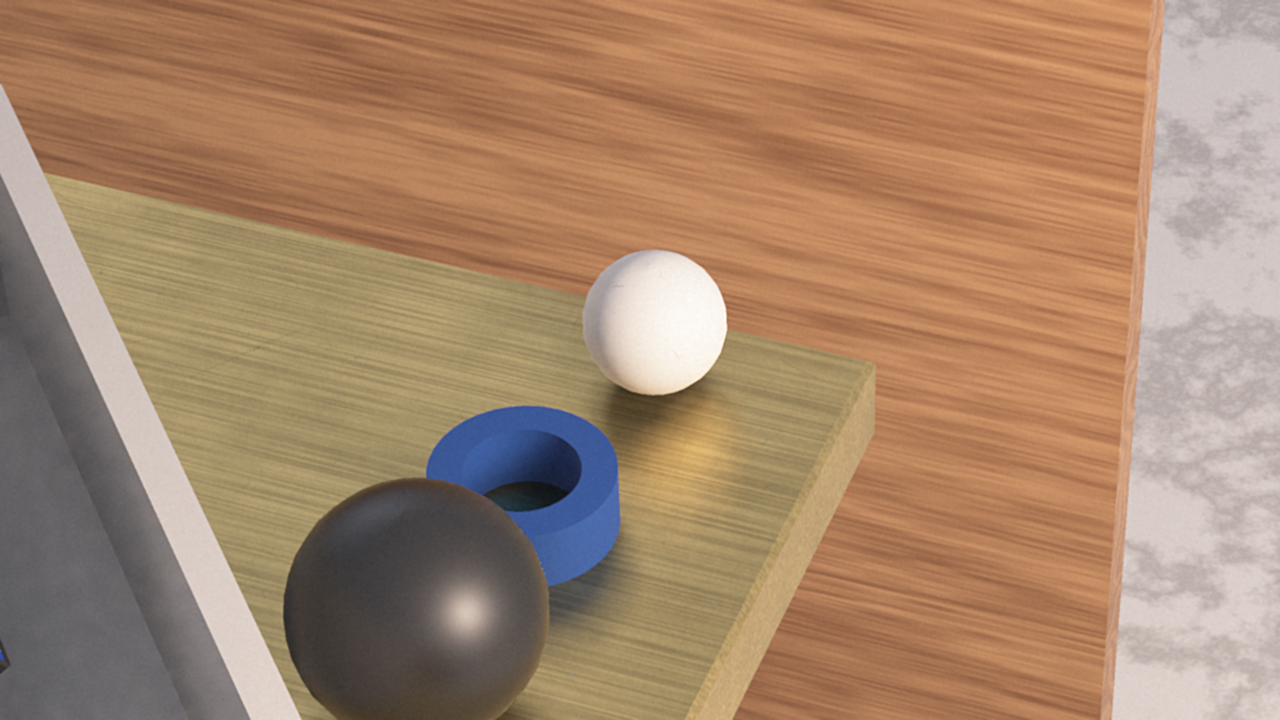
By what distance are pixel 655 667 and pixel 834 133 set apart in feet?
1.416

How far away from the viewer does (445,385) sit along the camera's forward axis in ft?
3.575

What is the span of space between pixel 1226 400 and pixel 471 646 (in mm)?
1132

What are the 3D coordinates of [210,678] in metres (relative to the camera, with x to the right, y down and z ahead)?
(-0.103, 0.076, 0.936)

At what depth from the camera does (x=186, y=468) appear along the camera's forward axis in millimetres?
1067

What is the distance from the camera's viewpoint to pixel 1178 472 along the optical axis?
1.985 meters

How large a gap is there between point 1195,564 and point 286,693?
1.096 metres

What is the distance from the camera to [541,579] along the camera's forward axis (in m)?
0.970

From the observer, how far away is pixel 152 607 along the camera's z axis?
0.999 metres

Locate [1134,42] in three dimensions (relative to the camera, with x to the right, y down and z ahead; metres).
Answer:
(0.168, -0.108, 1.326)

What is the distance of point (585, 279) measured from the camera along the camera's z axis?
1494 mm

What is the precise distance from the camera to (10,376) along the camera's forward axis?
1.094 m

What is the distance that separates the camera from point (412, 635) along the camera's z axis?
943mm

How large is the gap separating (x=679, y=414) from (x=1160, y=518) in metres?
0.920

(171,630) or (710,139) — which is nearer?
(171,630)

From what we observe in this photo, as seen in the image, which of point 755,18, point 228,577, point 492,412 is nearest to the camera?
point 228,577

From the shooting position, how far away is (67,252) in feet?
3.349

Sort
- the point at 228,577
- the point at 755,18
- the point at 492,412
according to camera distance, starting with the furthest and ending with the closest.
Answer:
1. the point at 755,18
2. the point at 492,412
3. the point at 228,577

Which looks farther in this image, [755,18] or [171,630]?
[755,18]

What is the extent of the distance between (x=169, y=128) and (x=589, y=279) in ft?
0.583

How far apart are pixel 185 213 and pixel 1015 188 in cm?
35.7

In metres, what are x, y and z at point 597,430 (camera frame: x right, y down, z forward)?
(-0.011, 0.019, 1.046)

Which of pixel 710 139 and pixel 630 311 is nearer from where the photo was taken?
pixel 630 311
